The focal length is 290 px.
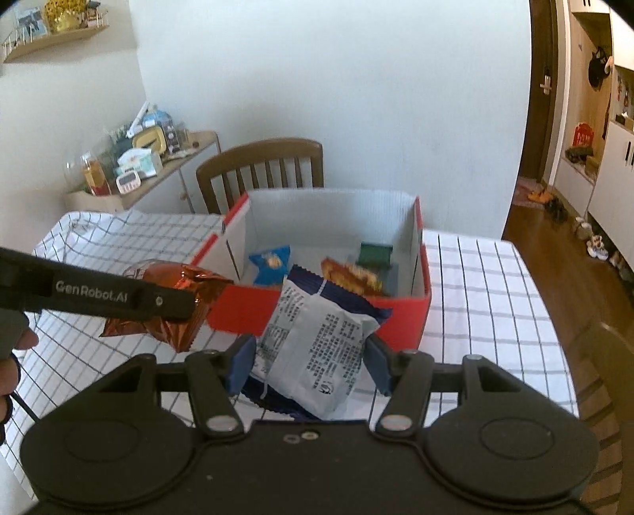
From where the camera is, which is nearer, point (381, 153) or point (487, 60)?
point (487, 60)

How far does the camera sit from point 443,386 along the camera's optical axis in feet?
0.28

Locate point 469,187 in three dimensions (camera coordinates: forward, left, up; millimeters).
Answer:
(1084, -665, 349)

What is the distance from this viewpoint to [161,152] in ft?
3.42

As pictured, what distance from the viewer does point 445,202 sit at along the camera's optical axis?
1163 millimetres

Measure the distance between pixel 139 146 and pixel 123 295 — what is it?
1113 mm

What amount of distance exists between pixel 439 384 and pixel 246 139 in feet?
4.20

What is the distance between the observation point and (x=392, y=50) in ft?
2.63

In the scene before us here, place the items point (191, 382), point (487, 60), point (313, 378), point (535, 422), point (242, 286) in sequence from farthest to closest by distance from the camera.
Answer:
1. point (487, 60)
2. point (242, 286)
3. point (313, 378)
4. point (191, 382)
5. point (535, 422)

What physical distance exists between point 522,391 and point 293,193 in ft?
1.46

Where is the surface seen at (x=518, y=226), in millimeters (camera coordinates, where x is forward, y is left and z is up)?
(1821, -1573, 333)

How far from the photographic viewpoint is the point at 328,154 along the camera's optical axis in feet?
3.75

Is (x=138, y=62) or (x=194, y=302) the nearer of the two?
(x=194, y=302)

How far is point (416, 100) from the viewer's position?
912 mm

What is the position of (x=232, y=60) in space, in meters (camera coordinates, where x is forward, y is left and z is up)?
(0.928, 0.317, 0.834)

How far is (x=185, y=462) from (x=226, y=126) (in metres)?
1.32

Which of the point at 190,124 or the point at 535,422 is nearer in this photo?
the point at 535,422

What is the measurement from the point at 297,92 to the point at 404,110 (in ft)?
1.36

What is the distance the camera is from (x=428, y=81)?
847 millimetres

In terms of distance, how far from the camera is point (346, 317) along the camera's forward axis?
131 millimetres

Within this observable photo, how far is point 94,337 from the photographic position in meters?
0.40

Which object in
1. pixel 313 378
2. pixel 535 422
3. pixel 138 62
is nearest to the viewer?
pixel 535 422

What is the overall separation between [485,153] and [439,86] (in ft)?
1.07
